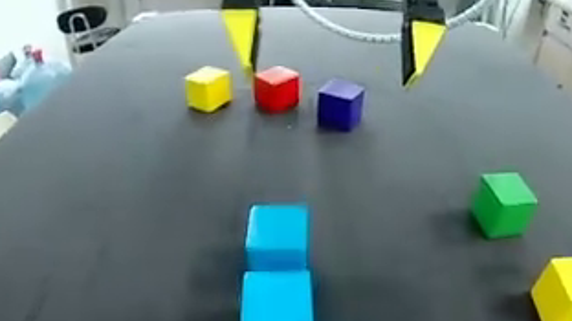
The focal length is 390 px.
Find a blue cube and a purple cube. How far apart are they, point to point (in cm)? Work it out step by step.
Blue cube: at (275, 296), depth ~ 16.5 cm
Purple cube: at (341, 98), depth ~ 29.9 cm
Gap in the image plane ~ 13.7 cm
Depth gap = 29.9 - 16.5 = 13.4 cm
Total distance = sqrt(gap in the image plane**2 + depth gap**2) = sqrt(13.7**2 + 13.4**2) = 19.2 cm
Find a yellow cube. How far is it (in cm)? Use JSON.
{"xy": [569, 294], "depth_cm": 16.5}
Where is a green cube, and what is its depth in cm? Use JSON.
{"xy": [505, 202], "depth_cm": 21.4}
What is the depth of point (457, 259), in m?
0.22
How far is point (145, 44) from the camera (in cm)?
49.6
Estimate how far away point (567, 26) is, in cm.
143.7
